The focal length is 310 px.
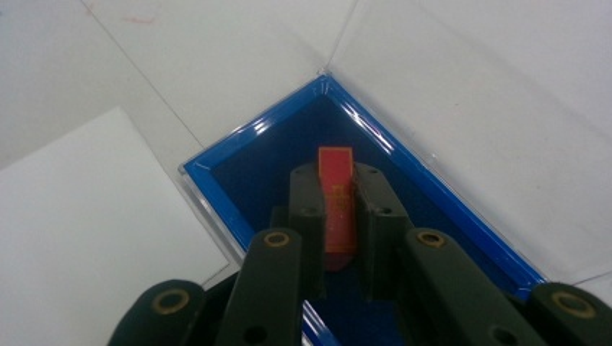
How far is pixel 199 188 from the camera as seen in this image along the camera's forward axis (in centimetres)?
13.3

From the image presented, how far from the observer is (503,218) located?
14.7 cm

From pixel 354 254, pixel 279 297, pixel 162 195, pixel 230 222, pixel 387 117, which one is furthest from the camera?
pixel 387 117

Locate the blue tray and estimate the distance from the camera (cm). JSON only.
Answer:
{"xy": [425, 188], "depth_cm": 13.4}

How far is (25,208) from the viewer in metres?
0.144

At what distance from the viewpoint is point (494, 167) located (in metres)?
0.158

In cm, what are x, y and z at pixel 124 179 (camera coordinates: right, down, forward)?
(-8.7, 0.3, 15.0)

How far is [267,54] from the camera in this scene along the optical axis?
0.601 ft

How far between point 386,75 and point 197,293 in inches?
6.21

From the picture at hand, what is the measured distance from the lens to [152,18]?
0.631ft

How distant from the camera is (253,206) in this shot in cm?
13.0

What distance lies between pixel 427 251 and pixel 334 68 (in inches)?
5.42

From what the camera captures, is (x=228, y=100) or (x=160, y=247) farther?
(x=228, y=100)

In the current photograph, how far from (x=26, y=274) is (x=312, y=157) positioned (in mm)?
132

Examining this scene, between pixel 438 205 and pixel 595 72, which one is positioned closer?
pixel 438 205

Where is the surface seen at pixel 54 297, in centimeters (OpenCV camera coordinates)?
(-10.4, 5.2, 12.9)

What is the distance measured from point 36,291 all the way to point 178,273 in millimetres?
59

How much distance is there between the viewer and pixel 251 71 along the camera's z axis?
178 millimetres
